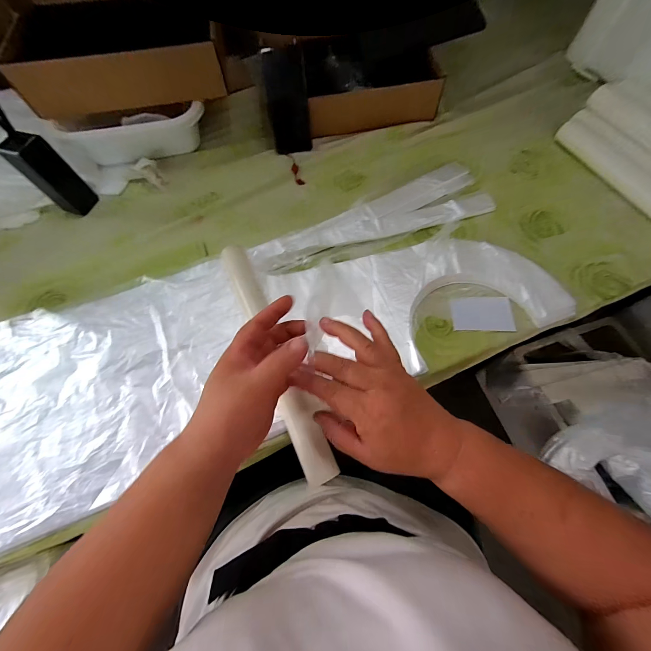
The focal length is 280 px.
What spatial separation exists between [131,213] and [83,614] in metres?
0.60

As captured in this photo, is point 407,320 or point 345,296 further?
point 407,320

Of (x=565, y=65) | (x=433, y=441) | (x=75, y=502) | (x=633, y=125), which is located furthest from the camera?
(x=565, y=65)

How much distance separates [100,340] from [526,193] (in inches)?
30.38

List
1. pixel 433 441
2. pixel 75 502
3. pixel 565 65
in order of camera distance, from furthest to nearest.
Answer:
1. pixel 565 65
2. pixel 75 502
3. pixel 433 441

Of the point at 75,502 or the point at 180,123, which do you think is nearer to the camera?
the point at 75,502

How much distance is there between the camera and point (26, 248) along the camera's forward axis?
51.9 cm

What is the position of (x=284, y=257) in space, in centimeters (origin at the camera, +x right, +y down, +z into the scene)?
(-7.0, -11.7, 47.8)

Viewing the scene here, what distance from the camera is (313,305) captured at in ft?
0.92

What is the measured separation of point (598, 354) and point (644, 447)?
0.778 ft

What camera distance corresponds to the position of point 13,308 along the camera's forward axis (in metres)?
0.49

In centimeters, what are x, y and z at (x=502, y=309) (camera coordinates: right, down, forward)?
(27.2, -2.5, 42.8)

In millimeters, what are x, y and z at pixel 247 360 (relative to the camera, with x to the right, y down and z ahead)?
(-70, 32, 252)

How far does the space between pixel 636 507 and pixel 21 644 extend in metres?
1.05

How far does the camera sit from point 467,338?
0.41 meters

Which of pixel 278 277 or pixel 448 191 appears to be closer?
pixel 278 277

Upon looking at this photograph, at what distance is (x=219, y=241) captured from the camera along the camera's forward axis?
518 millimetres

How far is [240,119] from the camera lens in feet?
2.14

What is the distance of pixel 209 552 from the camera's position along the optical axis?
39.2cm

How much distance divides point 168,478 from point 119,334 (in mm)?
316

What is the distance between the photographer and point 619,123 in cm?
51.2

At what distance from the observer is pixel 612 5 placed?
0.55m

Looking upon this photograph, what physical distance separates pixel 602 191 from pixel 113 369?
0.89 meters
